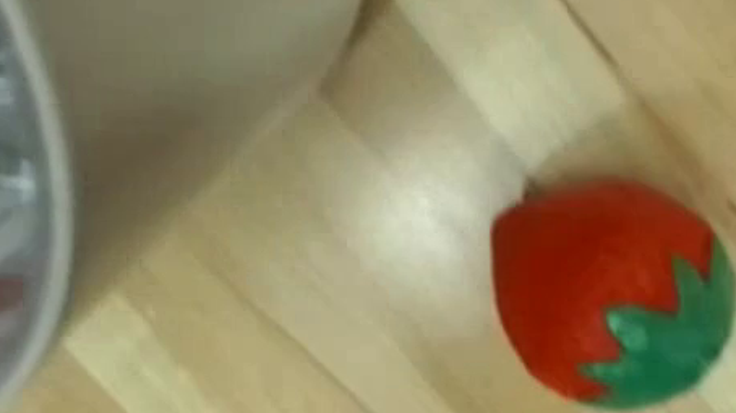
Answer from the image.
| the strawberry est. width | 4.5 cm |
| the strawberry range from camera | 21.0 cm |
